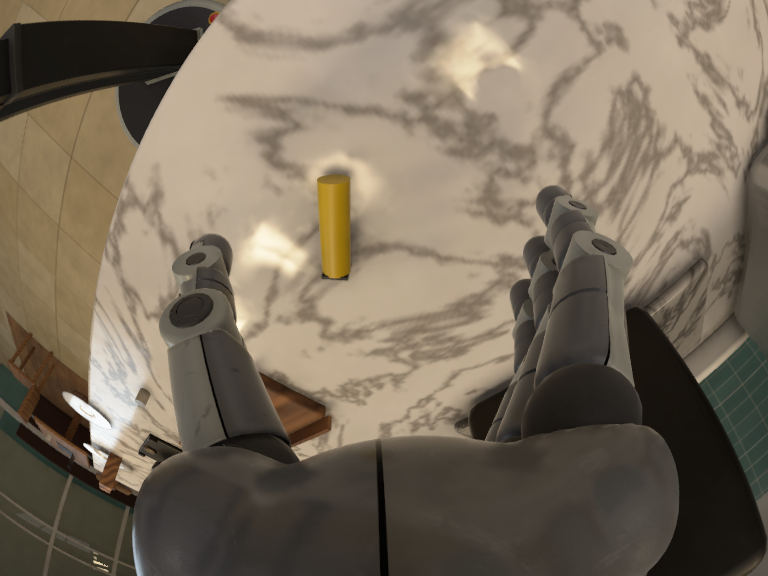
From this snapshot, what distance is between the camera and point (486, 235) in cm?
27.4

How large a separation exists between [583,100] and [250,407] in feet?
1.002

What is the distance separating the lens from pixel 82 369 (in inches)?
81.50

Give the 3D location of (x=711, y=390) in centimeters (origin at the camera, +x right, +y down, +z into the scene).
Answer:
(295.2, 92.4, 153.7)

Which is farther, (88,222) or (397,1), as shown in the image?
(88,222)

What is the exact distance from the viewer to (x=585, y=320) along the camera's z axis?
56mm

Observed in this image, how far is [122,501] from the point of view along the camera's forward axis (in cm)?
308.4

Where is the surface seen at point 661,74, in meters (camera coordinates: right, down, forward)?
(0.270, -0.208, 0.160)

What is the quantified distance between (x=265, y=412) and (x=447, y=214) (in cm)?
22.8

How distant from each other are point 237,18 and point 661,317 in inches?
23.74

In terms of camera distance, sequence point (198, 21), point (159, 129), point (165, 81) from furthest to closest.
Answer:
point (165, 81) > point (198, 21) > point (159, 129)

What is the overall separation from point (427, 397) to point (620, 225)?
34.7cm

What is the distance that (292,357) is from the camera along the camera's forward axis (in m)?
0.370

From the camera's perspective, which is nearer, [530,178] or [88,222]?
[530,178]

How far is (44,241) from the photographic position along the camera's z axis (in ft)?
3.916

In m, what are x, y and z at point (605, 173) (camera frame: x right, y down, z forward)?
(0.215, -0.111, 0.232)

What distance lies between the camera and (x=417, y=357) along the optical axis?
0.376 meters

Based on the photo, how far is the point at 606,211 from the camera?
257mm

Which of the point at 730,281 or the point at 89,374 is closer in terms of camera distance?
the point at 730,281

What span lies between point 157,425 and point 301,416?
16.93 inches

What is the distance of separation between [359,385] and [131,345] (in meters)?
0.361

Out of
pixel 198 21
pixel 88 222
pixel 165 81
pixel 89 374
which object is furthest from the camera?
pixel 88 222

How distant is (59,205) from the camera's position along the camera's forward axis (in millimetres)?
1076
